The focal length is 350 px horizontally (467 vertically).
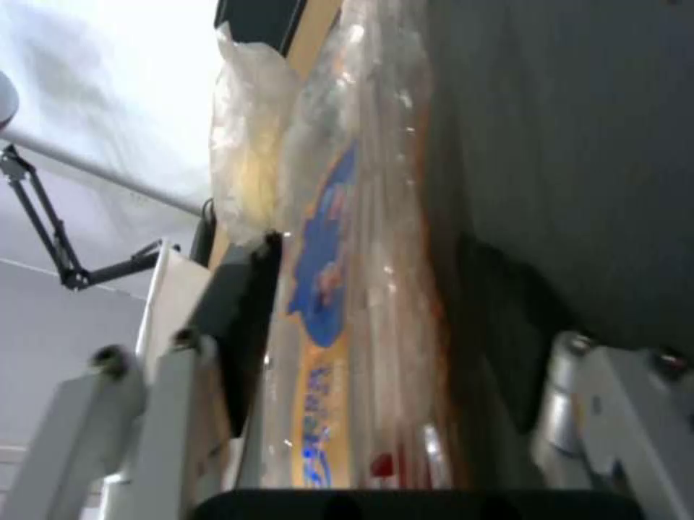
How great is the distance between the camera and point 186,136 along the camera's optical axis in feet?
2.540

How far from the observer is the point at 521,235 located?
0.381ft

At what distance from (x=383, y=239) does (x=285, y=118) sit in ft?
0.628

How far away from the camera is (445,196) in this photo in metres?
0.150

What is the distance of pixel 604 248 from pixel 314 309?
0.319 feet

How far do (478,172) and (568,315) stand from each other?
5.8cm

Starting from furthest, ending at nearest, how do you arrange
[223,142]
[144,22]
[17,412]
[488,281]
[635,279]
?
1. [17,412]
2. [144,22]
3. [223,142]
4. [488,281]
5. [635,279]

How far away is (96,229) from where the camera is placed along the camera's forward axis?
924 millimetres

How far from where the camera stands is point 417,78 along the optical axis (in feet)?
0.500

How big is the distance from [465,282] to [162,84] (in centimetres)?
74.1

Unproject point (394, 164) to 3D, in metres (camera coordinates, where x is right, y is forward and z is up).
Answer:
(0.018, 0.140, 0.029)

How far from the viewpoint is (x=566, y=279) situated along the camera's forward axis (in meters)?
0.102

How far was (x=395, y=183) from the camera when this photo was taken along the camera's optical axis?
0.448 ft

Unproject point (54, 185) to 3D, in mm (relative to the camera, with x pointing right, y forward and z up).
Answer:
(-692, 821, 132)

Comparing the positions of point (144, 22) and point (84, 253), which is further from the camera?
point (84, 253)

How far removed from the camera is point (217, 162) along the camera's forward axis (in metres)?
0.297

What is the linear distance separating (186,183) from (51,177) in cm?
28.7

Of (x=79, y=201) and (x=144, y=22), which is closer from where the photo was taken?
(x=144, y=22)

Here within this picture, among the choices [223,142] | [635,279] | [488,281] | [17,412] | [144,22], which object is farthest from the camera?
[17,412]

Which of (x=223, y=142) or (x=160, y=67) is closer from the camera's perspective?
(x=223, y=142)

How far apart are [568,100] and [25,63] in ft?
2.940

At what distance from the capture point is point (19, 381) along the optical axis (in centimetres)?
85.7

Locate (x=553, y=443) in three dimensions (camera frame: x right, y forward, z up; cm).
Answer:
(5.1, 8.6, -3.4)
